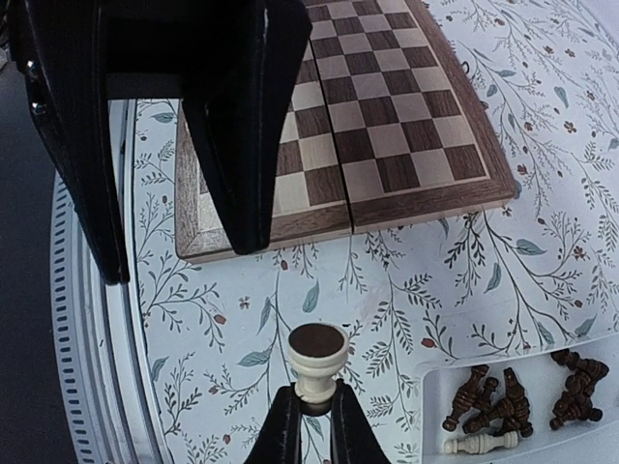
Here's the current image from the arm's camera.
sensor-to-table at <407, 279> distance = 0.251 meters
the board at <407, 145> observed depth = 0.257 meters
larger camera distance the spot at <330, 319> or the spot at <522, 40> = the spot at <522, 40>
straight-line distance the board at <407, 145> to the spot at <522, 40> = 0.262 meters
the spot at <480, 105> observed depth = 0.262 meters
